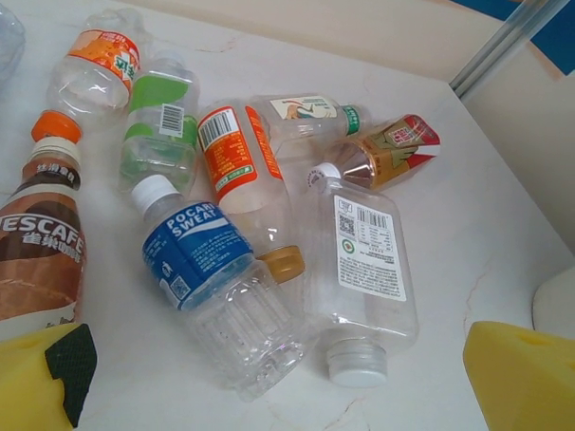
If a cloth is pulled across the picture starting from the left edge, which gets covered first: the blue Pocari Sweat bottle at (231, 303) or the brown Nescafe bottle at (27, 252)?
the brown Nescafe bottle
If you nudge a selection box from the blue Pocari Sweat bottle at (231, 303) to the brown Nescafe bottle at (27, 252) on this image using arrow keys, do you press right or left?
left
